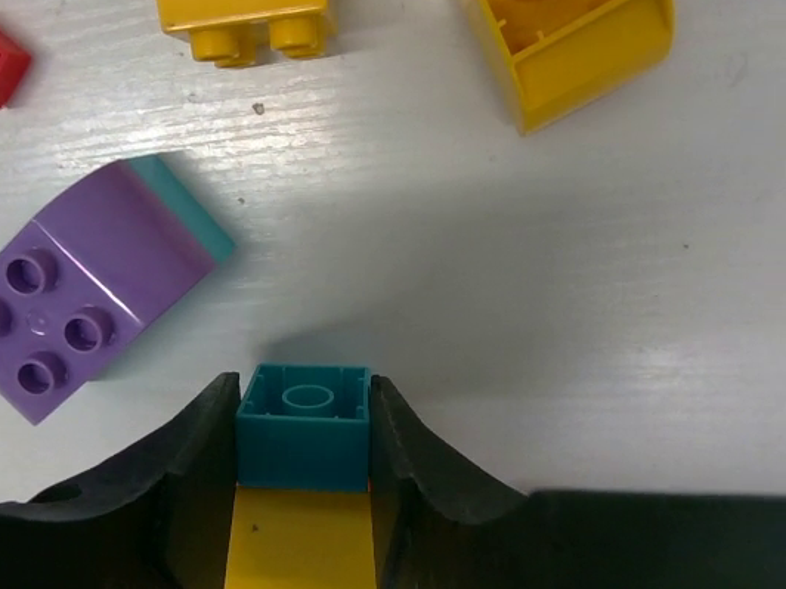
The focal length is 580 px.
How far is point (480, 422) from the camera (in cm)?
16.1
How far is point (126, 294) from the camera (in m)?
0.118
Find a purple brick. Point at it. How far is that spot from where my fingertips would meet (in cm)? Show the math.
Where the fingertips would meet: at (304, 390), depth: about 14.9 cm
Purple brick: at (99, 264), depth: about 11.6 cm
Ahead = object depth - fingertip depth = 11.6 - 14.9 = -3.3 cm
Right of the fingertips: about -4.0 cm
Down from the fingertips: about -2.9 cm
Total distance = sqrt(ahead^2 + right^2 + down^2) = sqrt((-3.3)^2 + (-4.0)^2 + (-2.9)^2) = 5.9 cm
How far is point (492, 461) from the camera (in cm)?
16.5
